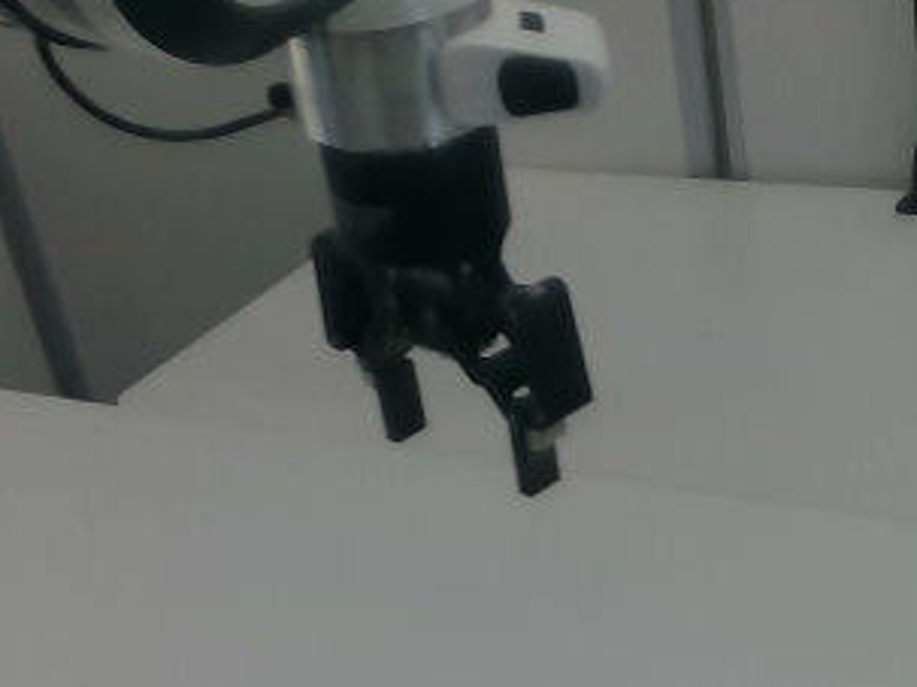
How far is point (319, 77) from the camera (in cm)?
72.5
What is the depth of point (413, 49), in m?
0.715
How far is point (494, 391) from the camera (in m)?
0.806
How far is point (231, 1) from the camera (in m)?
0.634
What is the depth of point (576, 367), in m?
0.793
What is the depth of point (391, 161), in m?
0.756
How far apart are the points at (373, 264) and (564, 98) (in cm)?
10.9
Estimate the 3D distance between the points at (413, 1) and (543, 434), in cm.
19.8
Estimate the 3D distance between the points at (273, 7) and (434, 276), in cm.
17.1
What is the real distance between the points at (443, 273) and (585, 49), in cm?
11.6
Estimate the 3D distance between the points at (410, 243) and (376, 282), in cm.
6.7
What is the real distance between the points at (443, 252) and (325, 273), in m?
0.103
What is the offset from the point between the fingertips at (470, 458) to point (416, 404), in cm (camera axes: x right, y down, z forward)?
-2.9, -2.8, 2.2
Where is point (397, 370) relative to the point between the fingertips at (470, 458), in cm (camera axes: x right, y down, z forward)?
-3.5, -4.2, 0.7
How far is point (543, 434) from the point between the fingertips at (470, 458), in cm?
6.0
